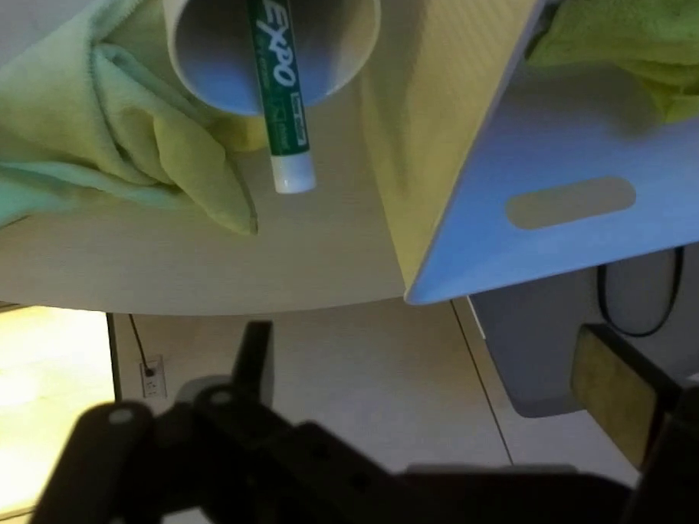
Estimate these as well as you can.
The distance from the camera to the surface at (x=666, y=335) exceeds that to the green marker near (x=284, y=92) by 86.4cm.
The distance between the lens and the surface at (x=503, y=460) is 160.4cm.
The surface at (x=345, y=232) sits 63.6cm from the camera.
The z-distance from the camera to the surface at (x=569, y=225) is 41.7cm.
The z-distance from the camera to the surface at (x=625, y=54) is 34.5cm.
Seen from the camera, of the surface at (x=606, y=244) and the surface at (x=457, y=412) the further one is the surface at (x=457, y=412).
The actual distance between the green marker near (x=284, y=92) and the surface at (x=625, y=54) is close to 23.1cm.
